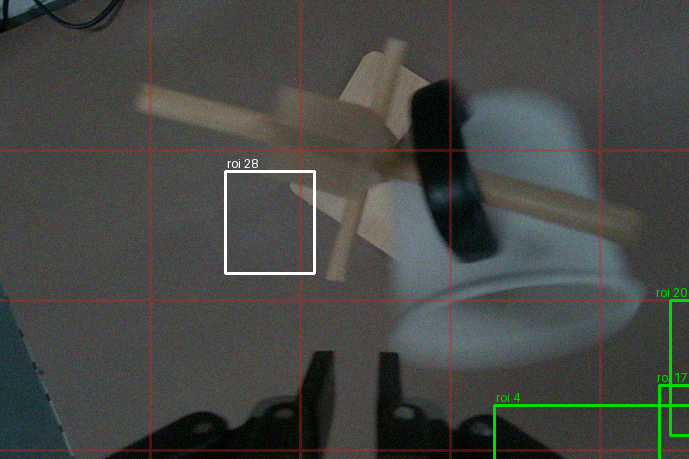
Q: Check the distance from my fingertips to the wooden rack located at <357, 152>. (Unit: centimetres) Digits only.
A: 8.9
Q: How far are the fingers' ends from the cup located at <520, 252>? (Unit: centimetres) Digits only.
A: 7.7
